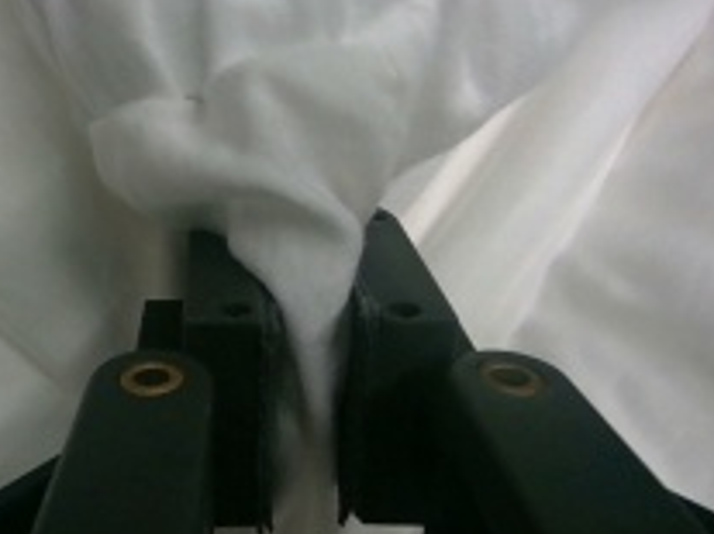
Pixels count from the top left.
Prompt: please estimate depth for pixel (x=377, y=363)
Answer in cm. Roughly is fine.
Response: ~8 centimeters.

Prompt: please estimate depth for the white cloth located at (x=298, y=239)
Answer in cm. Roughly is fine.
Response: ~9 centimeters.

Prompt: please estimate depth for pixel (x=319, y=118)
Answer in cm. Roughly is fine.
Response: ~9 centimeters.

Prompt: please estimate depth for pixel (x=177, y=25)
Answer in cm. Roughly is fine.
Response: ~9 centimeters.

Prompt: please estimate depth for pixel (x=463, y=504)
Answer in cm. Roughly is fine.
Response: ~7 centimeters.

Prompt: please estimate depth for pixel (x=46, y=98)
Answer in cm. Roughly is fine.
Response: ~12 centimeters.

